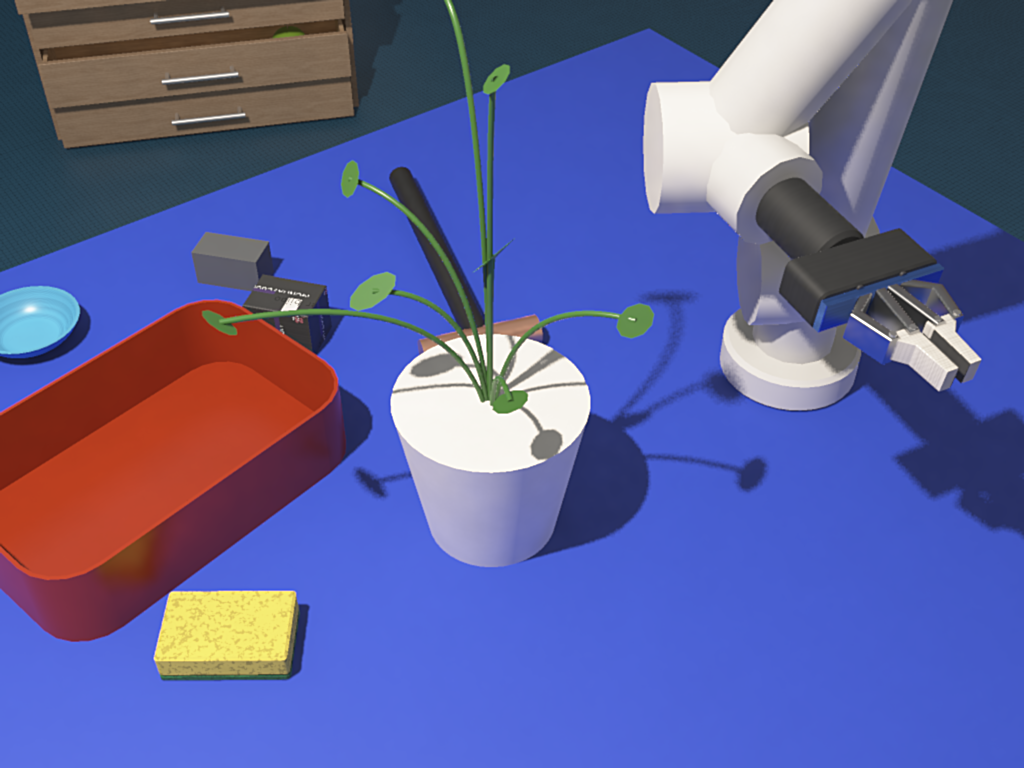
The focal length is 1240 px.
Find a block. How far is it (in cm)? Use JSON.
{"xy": [231, 261], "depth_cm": 117.3}
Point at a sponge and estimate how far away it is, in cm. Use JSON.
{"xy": [228, 635], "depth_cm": 87.0}
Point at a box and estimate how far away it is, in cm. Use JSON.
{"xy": [292, 298], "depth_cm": 110.6}
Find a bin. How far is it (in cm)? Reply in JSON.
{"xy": [154, 458], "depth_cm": 102.7}
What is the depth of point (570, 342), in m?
1.141
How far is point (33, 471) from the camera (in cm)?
101.6
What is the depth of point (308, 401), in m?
1.066
